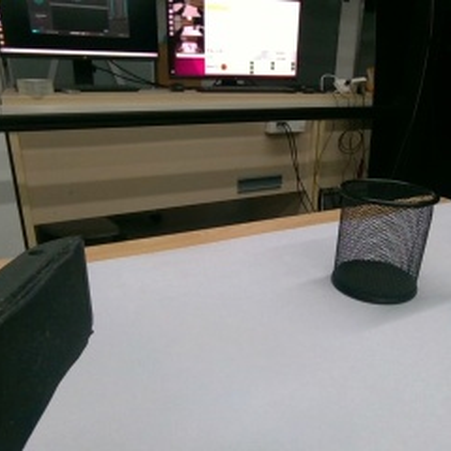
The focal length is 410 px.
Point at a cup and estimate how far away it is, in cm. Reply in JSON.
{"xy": [386, 205], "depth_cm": 33.7}
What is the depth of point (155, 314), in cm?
34.8
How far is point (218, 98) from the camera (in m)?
1.54
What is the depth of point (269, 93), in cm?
174.1
